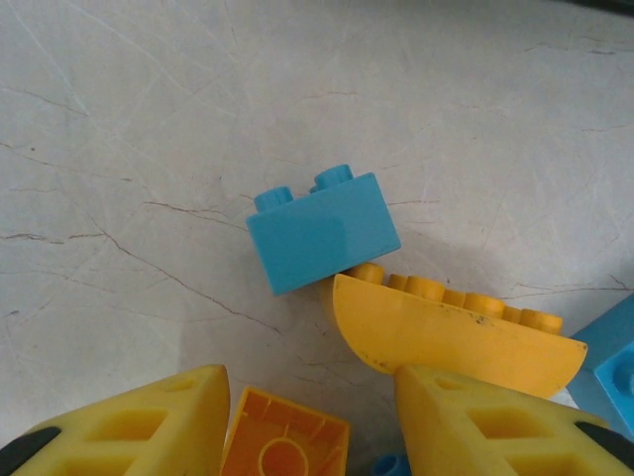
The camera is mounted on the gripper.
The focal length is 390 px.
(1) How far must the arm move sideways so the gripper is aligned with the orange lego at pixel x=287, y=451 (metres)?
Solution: 0.007 meters left.
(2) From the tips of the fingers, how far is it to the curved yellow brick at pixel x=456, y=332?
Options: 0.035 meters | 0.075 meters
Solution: 0.035 meters
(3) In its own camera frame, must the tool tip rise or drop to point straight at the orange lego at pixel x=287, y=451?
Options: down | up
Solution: down
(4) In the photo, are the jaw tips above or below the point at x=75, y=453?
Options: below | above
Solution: above
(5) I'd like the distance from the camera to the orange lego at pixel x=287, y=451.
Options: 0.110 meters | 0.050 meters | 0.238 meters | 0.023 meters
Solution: 0.110 meters
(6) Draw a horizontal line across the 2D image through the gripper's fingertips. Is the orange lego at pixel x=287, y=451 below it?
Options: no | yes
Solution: yes
